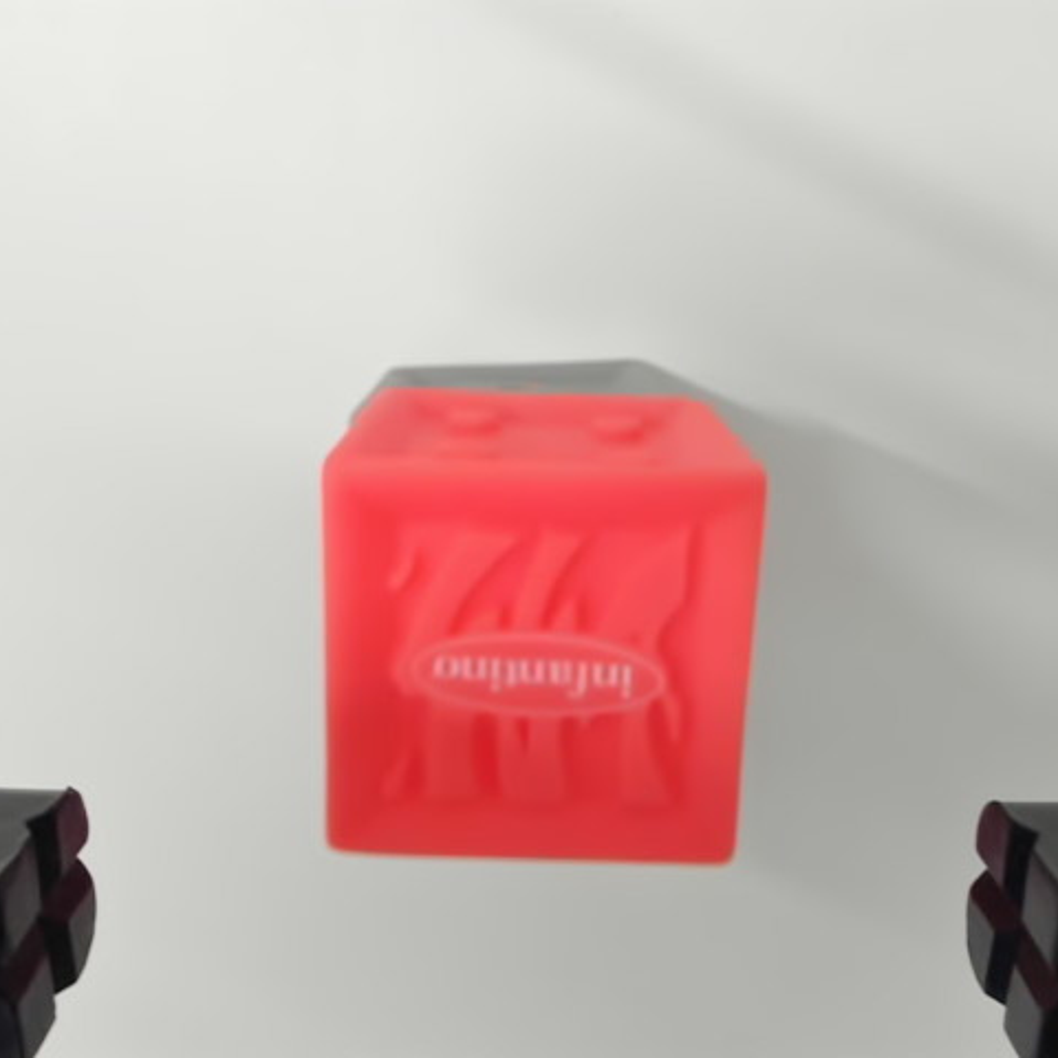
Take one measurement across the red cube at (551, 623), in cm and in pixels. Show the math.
Physical size ~ 5.3 cm
Edges: (327, 617), (750, 630)
Apparent size = sqrt((750 - 327)**2 + (630 - 617)**2) = 423 px
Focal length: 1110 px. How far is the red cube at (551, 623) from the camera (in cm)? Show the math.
Distance = focal length * physical size / apparent size = 1110 * 5.3 / 423 = 13.9 cm
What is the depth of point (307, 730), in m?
0.256
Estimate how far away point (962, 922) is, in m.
0.272
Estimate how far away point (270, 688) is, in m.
0.253
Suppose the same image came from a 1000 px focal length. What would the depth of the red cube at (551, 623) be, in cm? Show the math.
Distance = focal length * physical size / apparent size = 1000 * 5.3 / 423 = 12.5 cm
